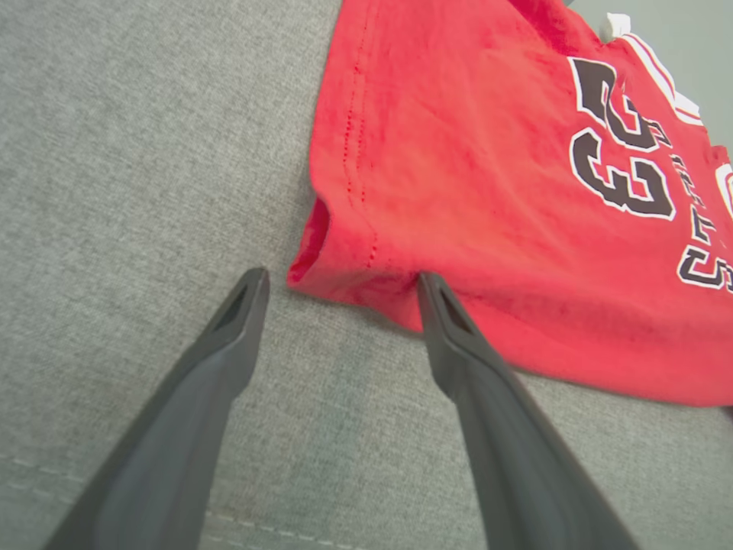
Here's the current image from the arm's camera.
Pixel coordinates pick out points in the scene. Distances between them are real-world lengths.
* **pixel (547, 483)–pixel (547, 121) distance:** 17.6 cm
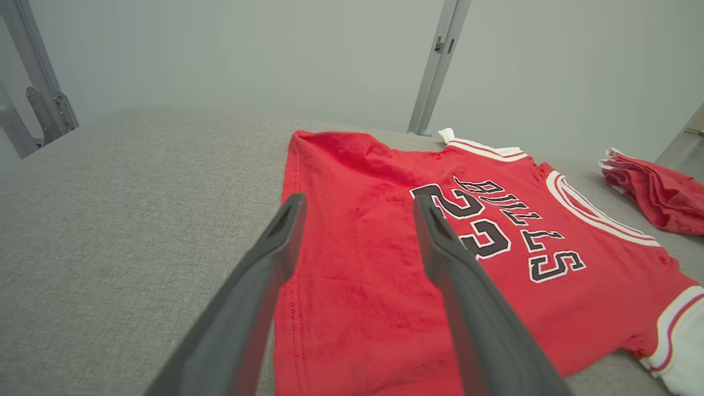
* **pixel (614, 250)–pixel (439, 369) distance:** 25.3 cm
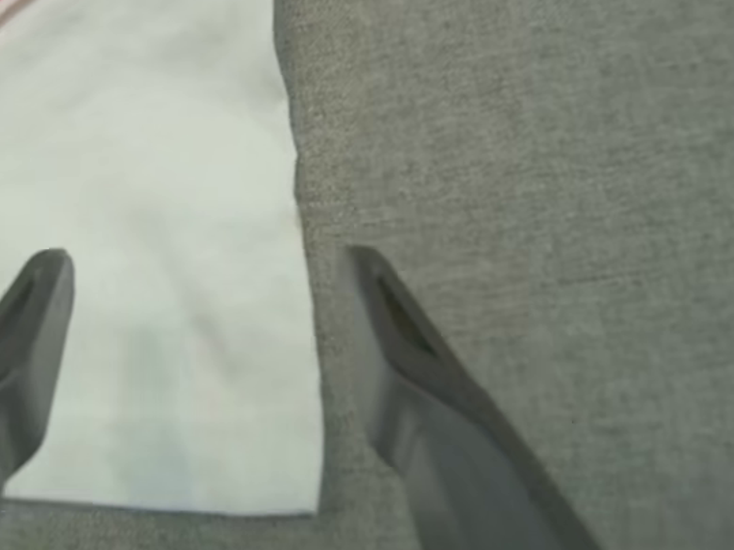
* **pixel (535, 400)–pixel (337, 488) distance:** 3.4 cm
